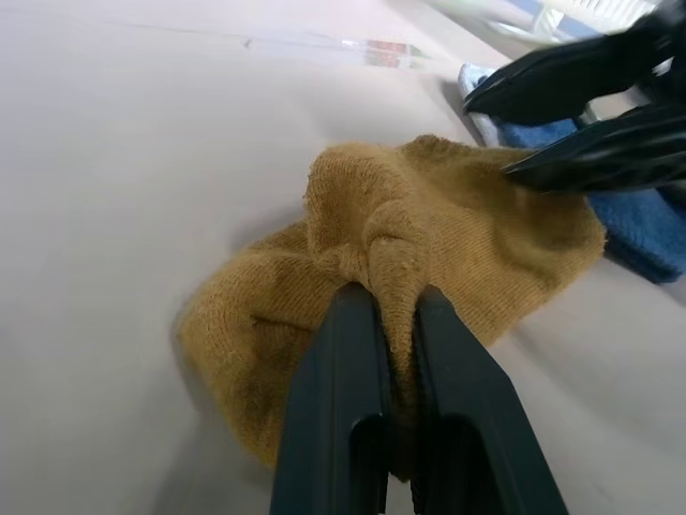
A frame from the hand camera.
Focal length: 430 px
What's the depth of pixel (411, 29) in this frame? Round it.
18 in

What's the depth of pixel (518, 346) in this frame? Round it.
5 in

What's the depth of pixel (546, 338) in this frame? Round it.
6 in

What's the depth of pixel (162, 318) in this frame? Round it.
4 in

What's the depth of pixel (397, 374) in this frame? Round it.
3 in

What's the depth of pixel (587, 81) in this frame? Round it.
6 in

